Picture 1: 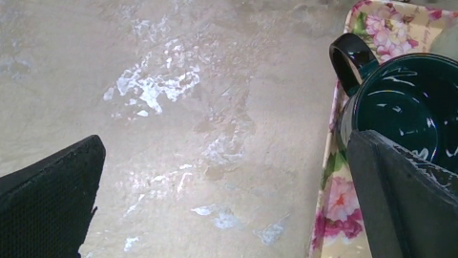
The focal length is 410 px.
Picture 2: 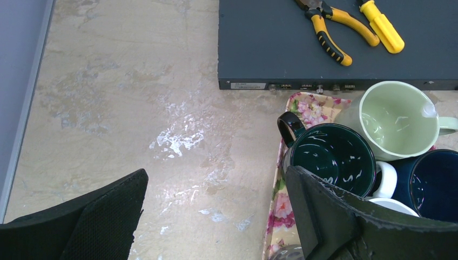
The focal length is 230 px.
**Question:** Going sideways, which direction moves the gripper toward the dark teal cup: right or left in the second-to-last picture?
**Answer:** Right.

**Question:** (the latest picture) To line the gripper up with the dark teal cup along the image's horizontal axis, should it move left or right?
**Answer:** Right.

